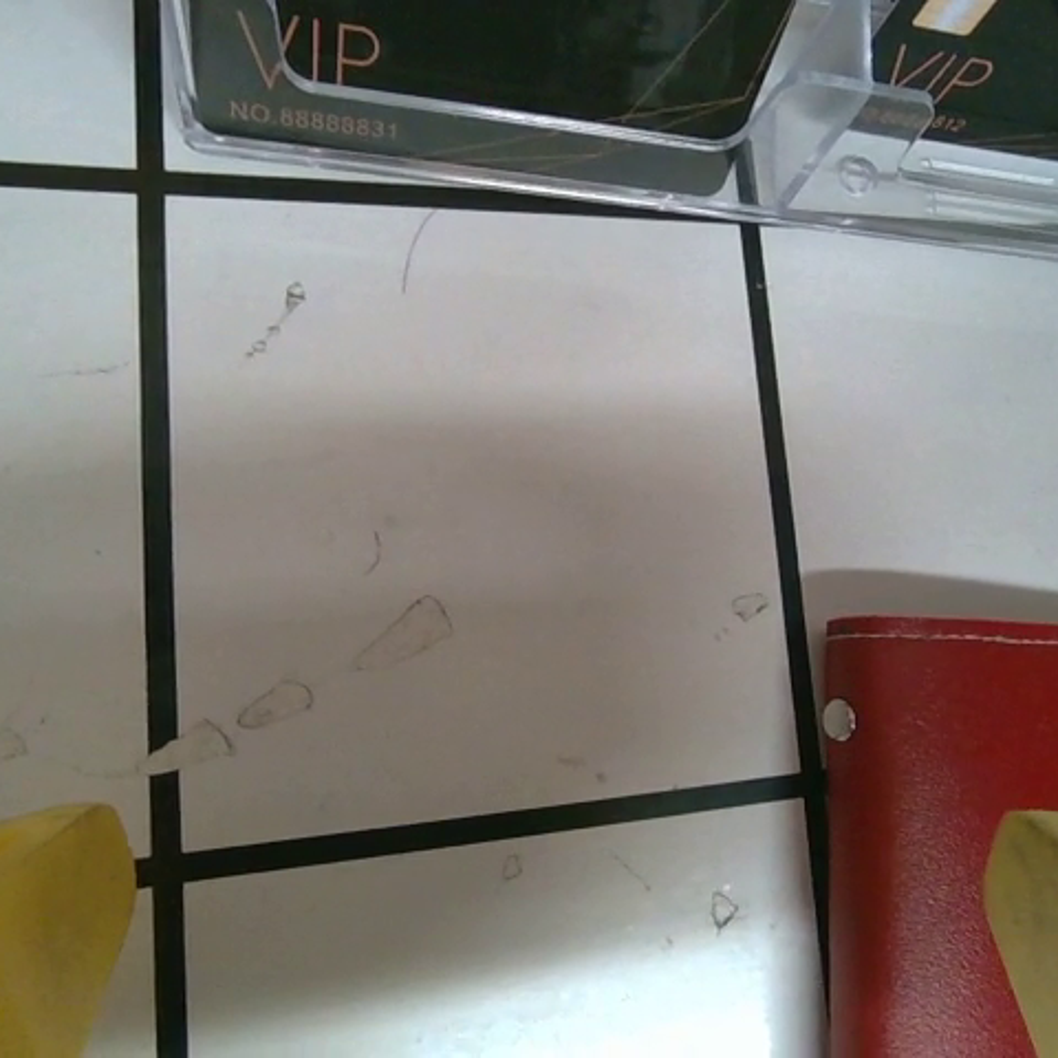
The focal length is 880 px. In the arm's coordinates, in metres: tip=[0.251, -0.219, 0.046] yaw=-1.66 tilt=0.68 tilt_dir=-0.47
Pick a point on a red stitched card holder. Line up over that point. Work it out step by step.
Red stitched card holder: at (975, 721)
Going straight down, the gripper lands at: (483, 803)
Offset right in the image ≈ 0.076 m
Offset up in the image ≈ 0.012 m
Image right, in the arm's axes = (cos(yaw), sin(yaw)) = (cos(-1.66), sin(-1.66)) = (-0.089, -0.996)
Image up, in the arm's axes = (-sin(yaw), cos(yaw)) = (0.996, -0.089)
Move = offset right · image right + offset up · image up = 0.076 · (-0.089, -0.996) + 0.012 · (0.996, -0.089) = (0.005, -0.077) m
Target = tip + move = (0.251, -0.219) + (0.005, -0.077) = (0.256, -0.296) m
Length of the move = √(0.005² + (-0.077)²) = 0.077 m
Already lined up (within 0.02 m)? 0.077 ≥ 0.02, so no
